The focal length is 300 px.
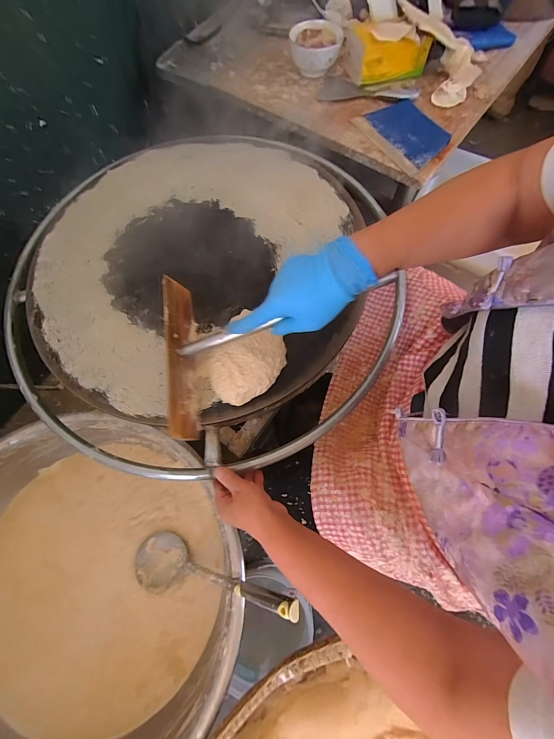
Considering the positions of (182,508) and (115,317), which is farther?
(182,508)

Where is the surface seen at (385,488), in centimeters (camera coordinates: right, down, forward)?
(15.6, 17.1, 42.9)

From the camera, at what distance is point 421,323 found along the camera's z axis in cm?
54.1

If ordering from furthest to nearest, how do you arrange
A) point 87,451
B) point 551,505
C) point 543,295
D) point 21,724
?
point 21,724
point 87,451
point 543,295
point 551,505

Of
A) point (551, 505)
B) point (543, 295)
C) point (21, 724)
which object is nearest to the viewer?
point (551, 505)

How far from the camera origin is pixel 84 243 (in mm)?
539

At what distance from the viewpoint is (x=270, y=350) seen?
0.423 m

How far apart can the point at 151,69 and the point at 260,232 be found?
0.832 meters

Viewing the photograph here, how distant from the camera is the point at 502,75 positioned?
66.6 centimetres

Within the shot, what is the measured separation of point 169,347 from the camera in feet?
1.346

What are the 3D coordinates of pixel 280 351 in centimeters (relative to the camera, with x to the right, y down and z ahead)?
(0.5, -2.5, 43.0)

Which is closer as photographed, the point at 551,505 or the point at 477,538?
the point at 551,505

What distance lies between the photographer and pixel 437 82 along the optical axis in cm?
67.0

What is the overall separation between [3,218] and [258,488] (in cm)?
91.1

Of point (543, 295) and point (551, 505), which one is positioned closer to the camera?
point (551, 505)

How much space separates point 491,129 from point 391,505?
1807mm

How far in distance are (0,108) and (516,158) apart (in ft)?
3.214

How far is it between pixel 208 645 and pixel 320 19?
4.438ft

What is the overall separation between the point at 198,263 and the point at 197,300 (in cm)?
8.4

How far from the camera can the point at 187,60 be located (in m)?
0.801

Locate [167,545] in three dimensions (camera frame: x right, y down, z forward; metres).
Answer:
(-0.227, 0.366, 0.619)

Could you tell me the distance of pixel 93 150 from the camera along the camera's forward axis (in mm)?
848

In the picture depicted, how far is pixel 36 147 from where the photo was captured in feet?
2.411
